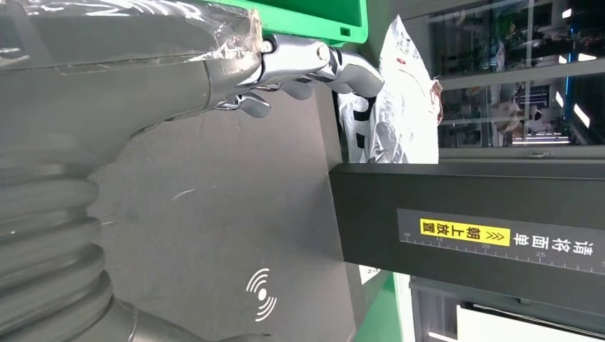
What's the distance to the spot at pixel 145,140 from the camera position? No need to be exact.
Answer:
20 cm
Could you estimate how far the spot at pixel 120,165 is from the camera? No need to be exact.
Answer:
19 cm
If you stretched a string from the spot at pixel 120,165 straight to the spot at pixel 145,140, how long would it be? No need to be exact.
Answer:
2 cm
